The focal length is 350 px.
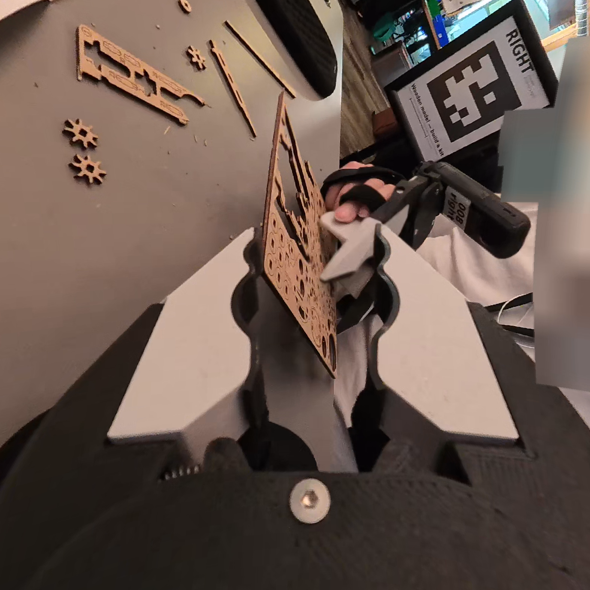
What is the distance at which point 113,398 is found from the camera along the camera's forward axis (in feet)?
0.244

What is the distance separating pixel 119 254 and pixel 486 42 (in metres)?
0.850

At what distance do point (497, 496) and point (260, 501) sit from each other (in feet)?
0.120

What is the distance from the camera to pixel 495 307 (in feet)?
1.213

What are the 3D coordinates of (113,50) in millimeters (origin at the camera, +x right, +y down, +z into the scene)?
(-101, -139, 189)

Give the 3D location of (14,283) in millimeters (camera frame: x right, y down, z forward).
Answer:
(-105, -6, 140)

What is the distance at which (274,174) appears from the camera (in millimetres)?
171

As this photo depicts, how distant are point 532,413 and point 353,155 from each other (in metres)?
0.929

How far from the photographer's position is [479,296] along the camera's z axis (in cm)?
38.4

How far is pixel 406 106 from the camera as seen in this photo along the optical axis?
0.771 meters

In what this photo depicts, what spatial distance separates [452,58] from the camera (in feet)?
2.258

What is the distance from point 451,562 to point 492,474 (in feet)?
0.057

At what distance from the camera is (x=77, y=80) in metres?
0.173

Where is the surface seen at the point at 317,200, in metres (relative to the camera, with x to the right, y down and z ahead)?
(0.021, -0.084, 0.289)

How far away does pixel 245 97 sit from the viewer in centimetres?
29.0

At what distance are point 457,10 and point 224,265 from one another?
5.229 meters

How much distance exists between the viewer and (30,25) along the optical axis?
15.9cm
